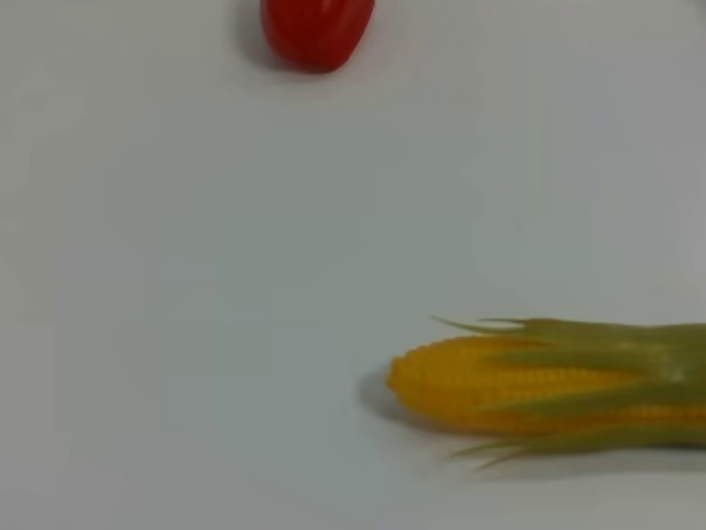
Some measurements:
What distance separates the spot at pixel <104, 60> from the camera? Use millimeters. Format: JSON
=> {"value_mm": 507}
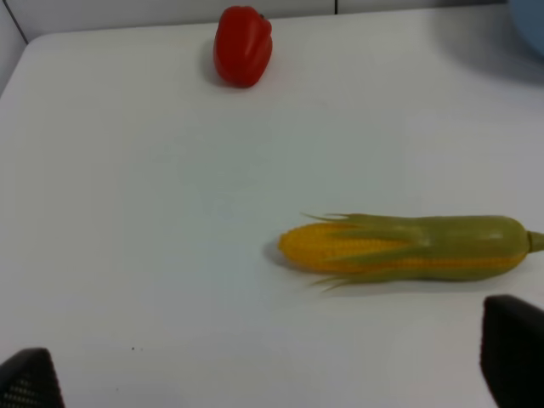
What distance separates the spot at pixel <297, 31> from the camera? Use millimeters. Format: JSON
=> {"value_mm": 540}
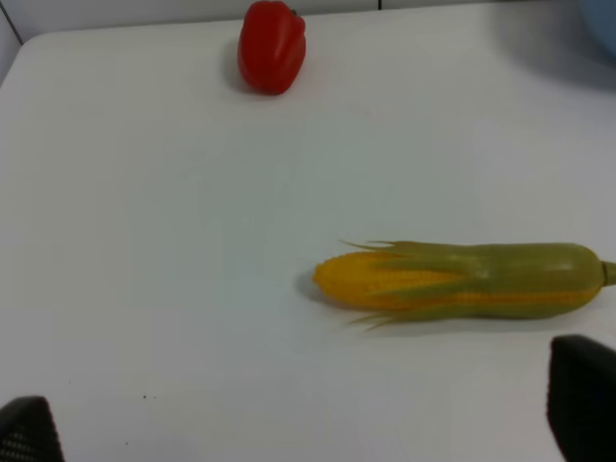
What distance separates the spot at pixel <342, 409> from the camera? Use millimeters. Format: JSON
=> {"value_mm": 313}
